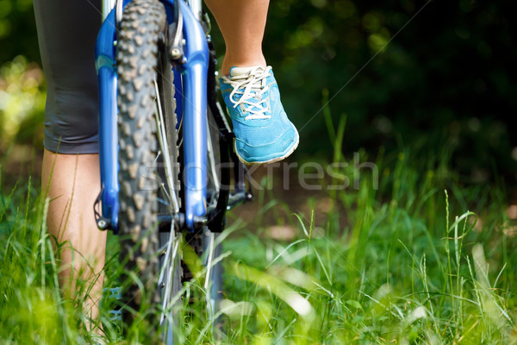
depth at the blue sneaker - 1.22 m
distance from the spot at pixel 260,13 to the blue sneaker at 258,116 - 0.16 m
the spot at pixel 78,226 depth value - 1.21 m
